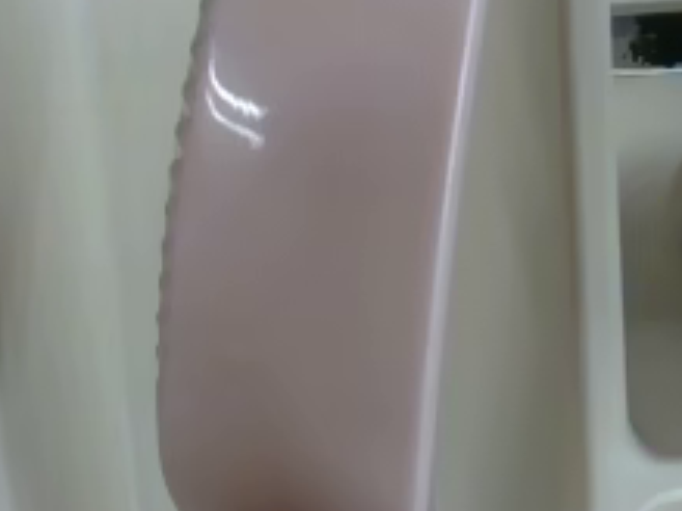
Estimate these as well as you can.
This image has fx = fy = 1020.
How far is the surface at <646, 63> located from the surface at <362, 347>?
124 mm

In this image, is the surface at <646, 63> over 400 mm away from the camera?
No

How far into the scene is the surface at <347, 434>, counting from the camera?
78 mm

Estimate how far from the lens the surface at <250, 210> is.
73 mm

